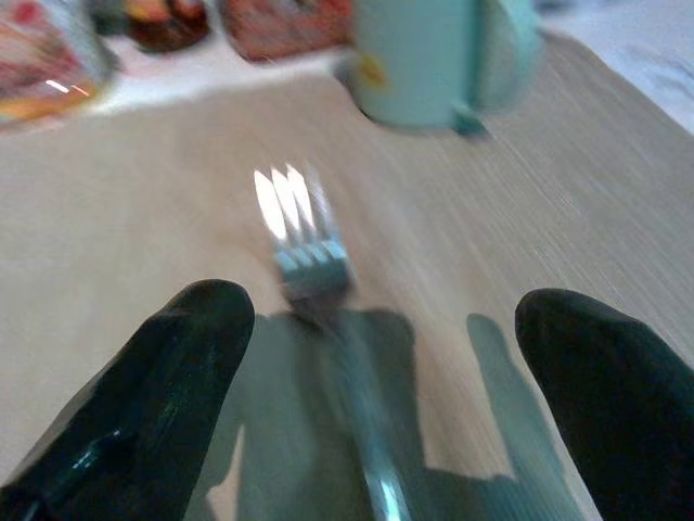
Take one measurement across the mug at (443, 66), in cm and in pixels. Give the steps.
True size: about 9.2 cm
Endpoints: (352, 66), (532, 66)
Apparent size = 532 - 352 = 180 px
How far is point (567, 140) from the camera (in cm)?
22.4
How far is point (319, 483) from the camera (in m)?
0.124
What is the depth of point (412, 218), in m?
0.192
